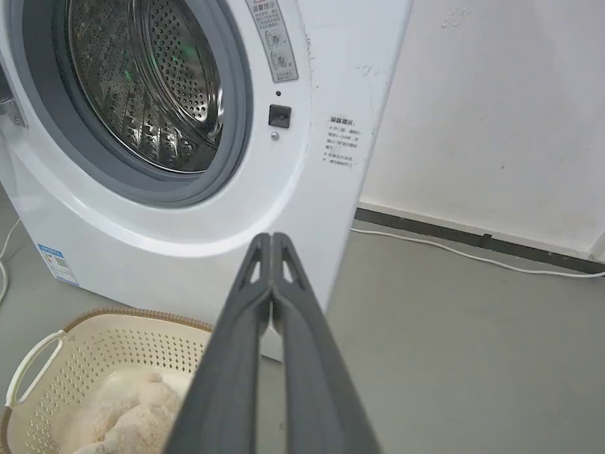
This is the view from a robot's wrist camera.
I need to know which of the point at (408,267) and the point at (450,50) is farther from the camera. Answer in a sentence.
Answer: The point at (408,267) is deeper.
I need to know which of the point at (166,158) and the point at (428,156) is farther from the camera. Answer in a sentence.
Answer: The point at (428,156) is deeper.
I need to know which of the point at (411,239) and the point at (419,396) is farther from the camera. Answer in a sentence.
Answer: The point at (411,239) is deeper.
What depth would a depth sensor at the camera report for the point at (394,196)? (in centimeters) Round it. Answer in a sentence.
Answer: It's 92 cm away.
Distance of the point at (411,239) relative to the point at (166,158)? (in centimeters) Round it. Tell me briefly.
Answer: About 72 cm.
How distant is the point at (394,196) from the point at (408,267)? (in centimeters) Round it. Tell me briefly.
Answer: ~20 cm
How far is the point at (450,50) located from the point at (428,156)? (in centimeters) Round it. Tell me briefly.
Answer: Straight line: 24 cm.
